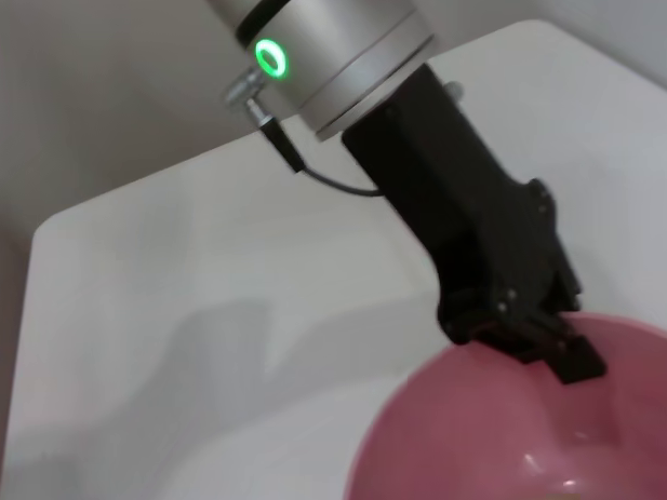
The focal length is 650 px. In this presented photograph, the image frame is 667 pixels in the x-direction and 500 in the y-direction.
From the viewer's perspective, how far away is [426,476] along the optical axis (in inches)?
15.06

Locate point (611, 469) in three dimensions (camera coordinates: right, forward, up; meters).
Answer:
(0.164, 0.386, -0.129)

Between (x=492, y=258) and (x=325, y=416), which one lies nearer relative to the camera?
(x=492, y=258)

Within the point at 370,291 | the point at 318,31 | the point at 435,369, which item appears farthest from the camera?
the point at 370,291

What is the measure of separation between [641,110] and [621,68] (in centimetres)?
6.7

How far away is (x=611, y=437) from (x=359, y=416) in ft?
0.531

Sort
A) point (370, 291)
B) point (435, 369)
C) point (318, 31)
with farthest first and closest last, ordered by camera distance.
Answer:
point (370, 291) → point (435, 369) → point (318, 31)

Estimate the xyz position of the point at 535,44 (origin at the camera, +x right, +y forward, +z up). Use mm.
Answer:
(213, 691, 216)

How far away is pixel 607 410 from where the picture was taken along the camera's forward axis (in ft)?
1.242

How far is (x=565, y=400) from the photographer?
15.15 inches

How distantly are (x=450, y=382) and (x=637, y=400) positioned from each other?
0.103 meters

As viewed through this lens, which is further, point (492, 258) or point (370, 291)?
point (370, 291)

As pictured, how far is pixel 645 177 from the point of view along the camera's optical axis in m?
0.517

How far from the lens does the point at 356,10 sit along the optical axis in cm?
26.9

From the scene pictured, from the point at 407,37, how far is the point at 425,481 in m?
0.249

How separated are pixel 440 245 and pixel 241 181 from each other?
427 millimetres

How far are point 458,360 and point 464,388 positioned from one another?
2.0 centimetres

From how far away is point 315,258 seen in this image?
1.886 ft

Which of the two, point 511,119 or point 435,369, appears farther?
point 511,119

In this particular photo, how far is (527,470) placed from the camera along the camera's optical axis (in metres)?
0.399

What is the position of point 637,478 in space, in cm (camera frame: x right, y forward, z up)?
(17.5, 37.7, -13.2)

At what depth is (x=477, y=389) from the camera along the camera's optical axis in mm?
387

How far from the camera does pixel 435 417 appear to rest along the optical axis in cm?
38.3
